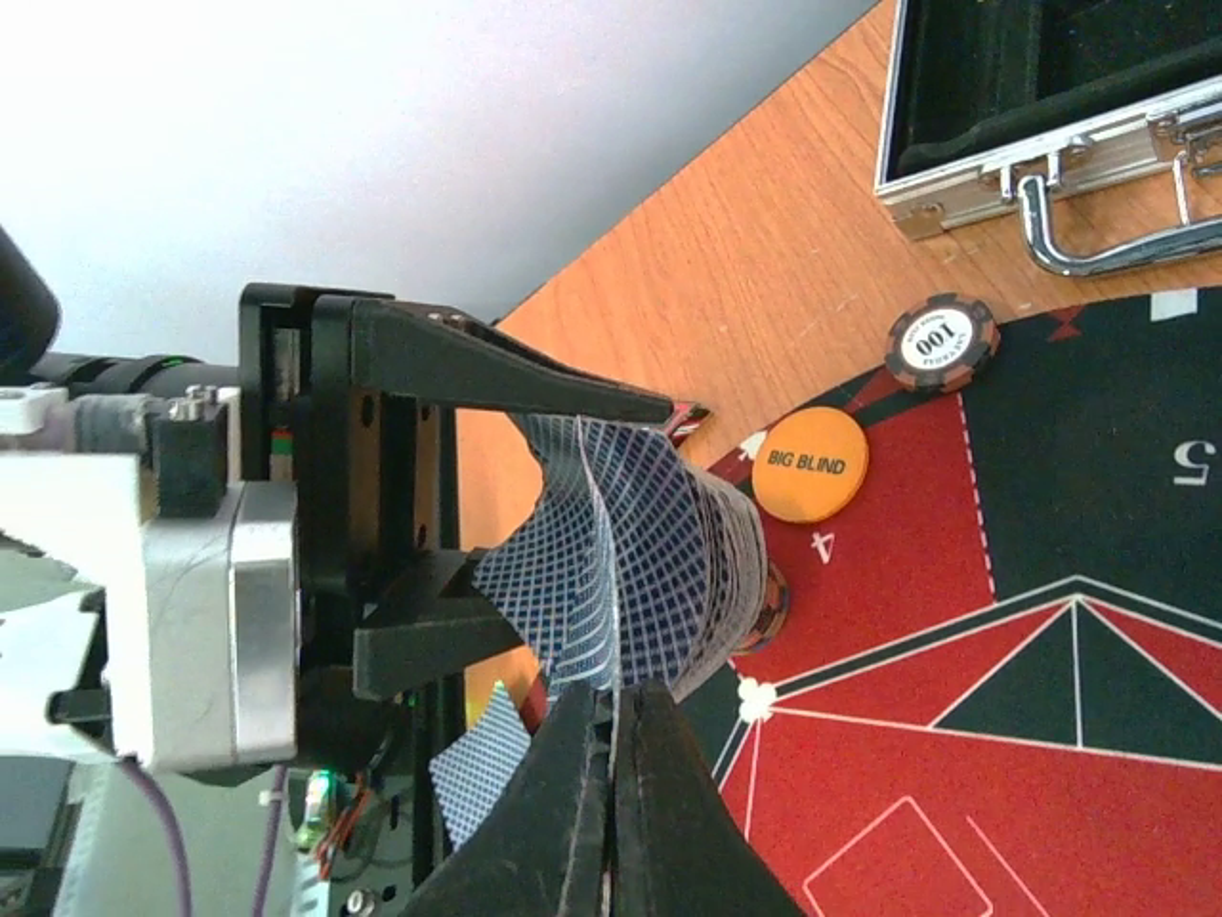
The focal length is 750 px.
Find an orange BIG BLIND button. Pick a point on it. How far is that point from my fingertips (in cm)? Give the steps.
Where the fingertips would meet: pixel (621, 709), depth ~ 9.6 cm
Orange BIG BLIND button: pixel (808, 472), depth ~ 29.2 cm
Ahead = object depth - fingertip depth = 29.2 - 9.6 = 19.6 cm
Right of the fingertips ~ 7.6 cm
Down from the fingertips ~ -2.6 cm
Distance = sqrt(ahead**2 + right**2 + down**2) = sqrt(19.6**2 + 7.6**2 + (-2.6)**2) = 21.2 cm
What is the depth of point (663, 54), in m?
0.456
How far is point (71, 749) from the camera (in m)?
0.299
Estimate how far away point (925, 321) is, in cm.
28.0
